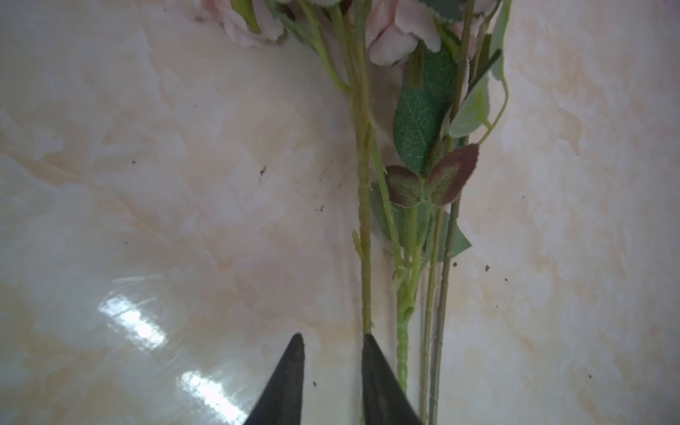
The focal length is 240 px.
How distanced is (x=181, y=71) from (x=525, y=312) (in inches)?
10.41

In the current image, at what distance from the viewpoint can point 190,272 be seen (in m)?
0.112

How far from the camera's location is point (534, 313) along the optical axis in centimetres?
18.3

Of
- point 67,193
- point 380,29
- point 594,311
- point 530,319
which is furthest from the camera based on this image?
point 594,311

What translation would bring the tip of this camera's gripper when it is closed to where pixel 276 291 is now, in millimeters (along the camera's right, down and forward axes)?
(-28, -13, 30)

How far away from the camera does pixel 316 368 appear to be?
129 mm

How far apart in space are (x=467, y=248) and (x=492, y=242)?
0.078ft

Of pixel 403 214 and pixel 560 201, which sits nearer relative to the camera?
pixel 403 214

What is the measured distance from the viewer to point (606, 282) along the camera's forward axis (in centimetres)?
21.3

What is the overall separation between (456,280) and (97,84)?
215 millimetres

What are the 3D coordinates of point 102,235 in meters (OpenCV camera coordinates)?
(-0.098, 0.009, 0.102)

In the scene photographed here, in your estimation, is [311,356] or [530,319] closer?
[311,356]

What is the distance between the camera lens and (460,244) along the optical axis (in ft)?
0.521

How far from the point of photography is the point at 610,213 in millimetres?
217

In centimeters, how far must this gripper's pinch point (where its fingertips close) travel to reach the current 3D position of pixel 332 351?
4.4

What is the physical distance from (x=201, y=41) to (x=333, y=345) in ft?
0.527

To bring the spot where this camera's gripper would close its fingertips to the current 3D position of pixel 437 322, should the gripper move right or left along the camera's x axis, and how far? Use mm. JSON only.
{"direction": "right", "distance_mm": 69}

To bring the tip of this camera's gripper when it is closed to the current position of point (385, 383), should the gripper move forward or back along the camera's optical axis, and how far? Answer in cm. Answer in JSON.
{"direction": "back", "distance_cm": 2.6}

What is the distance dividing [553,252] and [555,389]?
10.1 centimetres

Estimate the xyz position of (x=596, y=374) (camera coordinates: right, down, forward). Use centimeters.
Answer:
(22.9, 13.1, 20.6)

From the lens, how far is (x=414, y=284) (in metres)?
0.125

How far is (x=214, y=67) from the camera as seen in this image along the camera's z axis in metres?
0.117

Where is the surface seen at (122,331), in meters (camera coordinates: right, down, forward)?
(-0.090, 0.048, 0.103)

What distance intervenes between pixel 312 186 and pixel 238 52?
2.85 inches

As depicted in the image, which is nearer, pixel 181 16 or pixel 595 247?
pixel 181 16

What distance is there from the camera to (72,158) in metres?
0.099

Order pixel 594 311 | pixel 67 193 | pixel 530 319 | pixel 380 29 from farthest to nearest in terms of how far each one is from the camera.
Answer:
1. pixel 594 311
2. pixel 530 319
3. pixel 380 29
4. pixel 67 193
